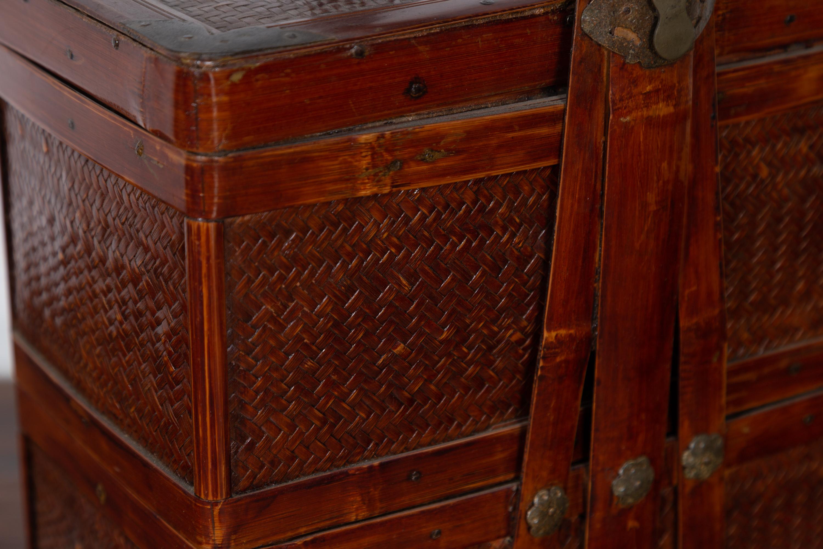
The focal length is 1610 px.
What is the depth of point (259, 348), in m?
0.636
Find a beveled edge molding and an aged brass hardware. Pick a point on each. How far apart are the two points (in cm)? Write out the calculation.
Beveled edge molding: at (209, 358), depth ≈ 62.5 cm
Aged brass hardware: at (546, 511), depth ≈ 71.6 cm
Offset in the image plane ≈ 15.7 cm
Depth offset = 71.6 - 62.5 = 9.1 cm
Straight-line distance = sqrt(offset in the image plane^2 + depth offset^2) = sqrt(15.7^2 + 9.1^2) = 18.1 cm
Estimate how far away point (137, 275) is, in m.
0.661
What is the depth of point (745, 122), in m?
0.724
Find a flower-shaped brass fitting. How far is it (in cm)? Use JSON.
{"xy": [633, 481], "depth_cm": 72.9}
